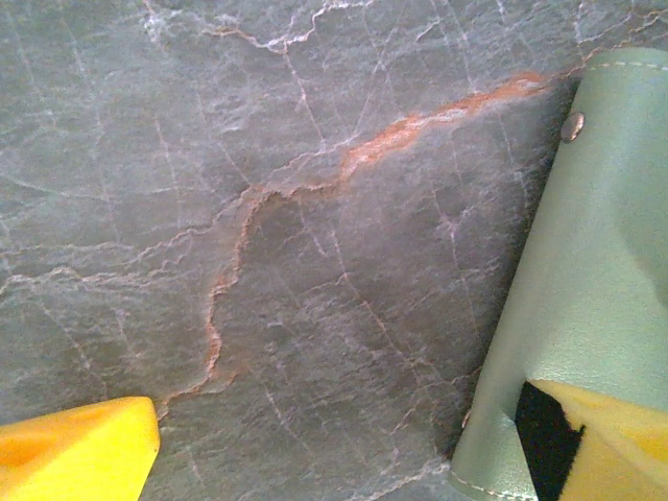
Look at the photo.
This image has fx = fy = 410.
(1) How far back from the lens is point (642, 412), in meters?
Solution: roughly 0.07 meters
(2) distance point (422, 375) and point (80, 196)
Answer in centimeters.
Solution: roughly 9 centimeters
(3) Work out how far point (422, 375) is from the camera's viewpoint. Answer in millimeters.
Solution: roughly 102 millimeters
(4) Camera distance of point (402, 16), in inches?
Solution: roughly 4 inches
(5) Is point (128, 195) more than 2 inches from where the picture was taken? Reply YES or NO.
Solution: YES
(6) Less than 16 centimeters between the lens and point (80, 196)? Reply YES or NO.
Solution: YES
